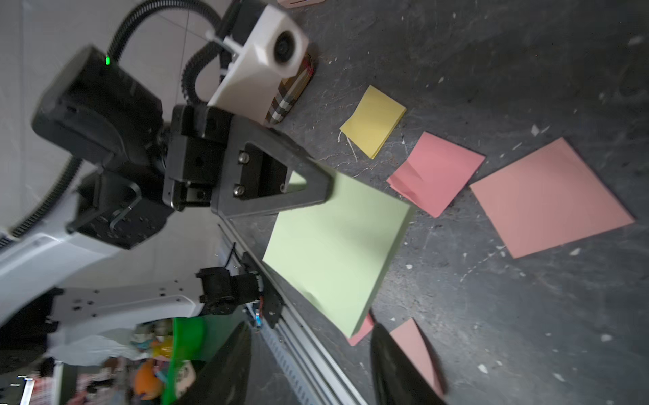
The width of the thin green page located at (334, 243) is 3.1 inches.
